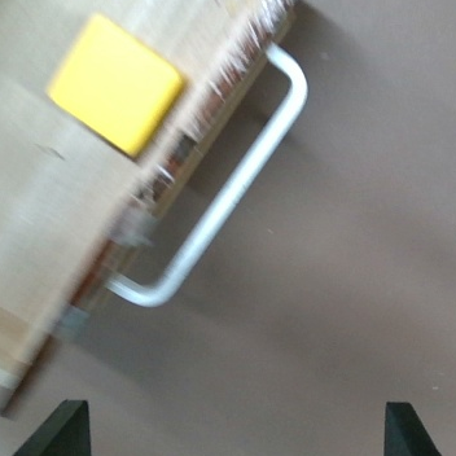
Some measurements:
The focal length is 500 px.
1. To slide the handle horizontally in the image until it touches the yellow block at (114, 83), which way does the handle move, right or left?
left
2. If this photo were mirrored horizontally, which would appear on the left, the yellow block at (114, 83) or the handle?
the handle
